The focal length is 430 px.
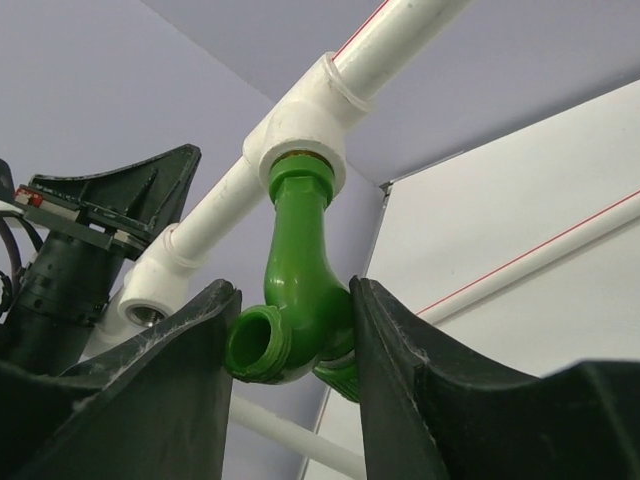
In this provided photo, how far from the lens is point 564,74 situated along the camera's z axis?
0.586 meters

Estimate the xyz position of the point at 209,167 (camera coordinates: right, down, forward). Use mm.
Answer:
(-182, -119, 703)

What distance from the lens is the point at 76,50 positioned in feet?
2.020

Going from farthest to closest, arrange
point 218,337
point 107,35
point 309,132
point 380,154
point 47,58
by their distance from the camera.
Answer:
point 380,154 > point 107,35 > point 47,58 > point 309,132 > point 218,337

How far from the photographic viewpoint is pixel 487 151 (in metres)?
0.698

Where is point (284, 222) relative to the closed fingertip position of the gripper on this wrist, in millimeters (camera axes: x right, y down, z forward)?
(-5, -24, 5)

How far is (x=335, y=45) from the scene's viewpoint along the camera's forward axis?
0.658m

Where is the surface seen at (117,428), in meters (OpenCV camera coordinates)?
(-0.025, 0.023, 0.052)

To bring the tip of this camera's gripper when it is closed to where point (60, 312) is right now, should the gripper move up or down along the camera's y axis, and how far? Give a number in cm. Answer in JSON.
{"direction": "down", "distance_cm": 3.2}

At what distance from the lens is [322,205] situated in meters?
0.167

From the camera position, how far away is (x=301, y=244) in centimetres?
14.5

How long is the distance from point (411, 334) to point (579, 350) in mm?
418

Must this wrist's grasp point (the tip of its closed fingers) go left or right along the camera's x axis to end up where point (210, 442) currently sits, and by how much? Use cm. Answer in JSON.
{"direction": "left", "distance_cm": 1.9}

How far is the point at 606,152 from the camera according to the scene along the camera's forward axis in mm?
527

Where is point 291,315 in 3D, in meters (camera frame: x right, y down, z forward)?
(-0.008, 0.022, 0.125)

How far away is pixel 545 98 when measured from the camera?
0.625m

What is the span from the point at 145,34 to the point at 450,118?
51.5 cm

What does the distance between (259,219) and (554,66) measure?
49.2cm

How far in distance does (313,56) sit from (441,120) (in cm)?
23.4

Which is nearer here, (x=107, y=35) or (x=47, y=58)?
(x=47, y=58)

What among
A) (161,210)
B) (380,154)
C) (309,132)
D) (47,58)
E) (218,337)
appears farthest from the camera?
(380,154)

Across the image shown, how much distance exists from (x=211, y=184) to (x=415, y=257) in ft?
1.150

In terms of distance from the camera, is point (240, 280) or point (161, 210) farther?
point (240, 280)

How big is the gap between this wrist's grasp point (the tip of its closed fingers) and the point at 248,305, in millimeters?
572

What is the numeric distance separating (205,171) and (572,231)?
20.53 inches

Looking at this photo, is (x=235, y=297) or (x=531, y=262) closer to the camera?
(x=235, y=297)

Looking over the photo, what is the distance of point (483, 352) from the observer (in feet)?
1.678
